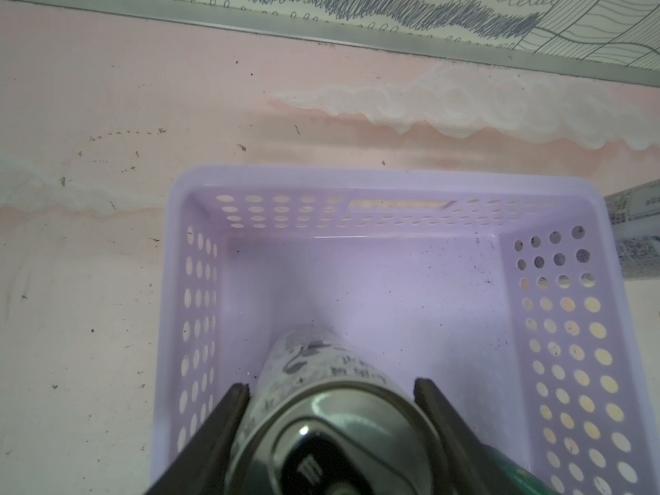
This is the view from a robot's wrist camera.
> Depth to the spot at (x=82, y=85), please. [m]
Looks like 0.213m.
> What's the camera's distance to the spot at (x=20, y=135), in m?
It's roughly 0.200m from the lens.
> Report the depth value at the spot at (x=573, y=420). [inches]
Around 7.5in.
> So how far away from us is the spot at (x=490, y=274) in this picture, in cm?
24.4cm from the camera.
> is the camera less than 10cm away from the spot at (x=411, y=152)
No.
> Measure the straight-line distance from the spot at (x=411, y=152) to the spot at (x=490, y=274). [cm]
12.4cm or so.
